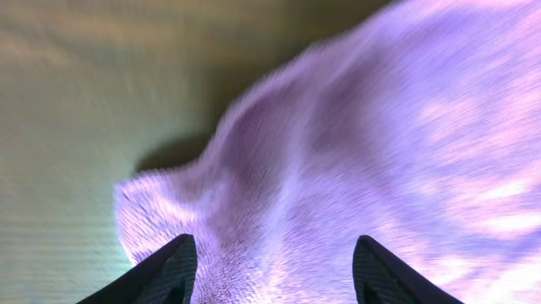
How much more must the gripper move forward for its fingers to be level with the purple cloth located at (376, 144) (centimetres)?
6 cm
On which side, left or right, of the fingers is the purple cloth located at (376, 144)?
right
